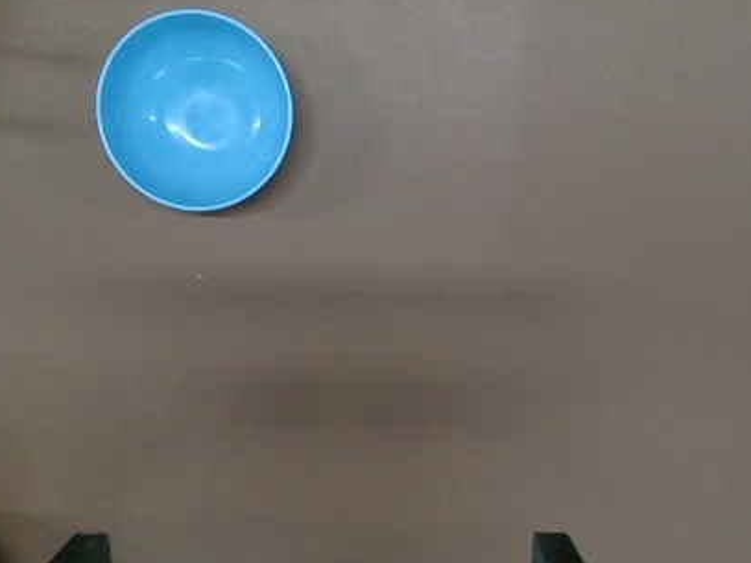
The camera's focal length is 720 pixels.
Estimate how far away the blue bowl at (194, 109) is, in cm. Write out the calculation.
Actual size ≈ 13.7 cm
Edges: (195, 10), (195, 211)
Size in pixels = 211 - 10 = 201 px
Distance from the camera = focal length * actual size / size in pixels = 720 * 13.7 / 201 = 49.1 cm
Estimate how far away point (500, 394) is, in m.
0.58
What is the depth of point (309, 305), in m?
0.56
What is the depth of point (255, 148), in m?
0.53
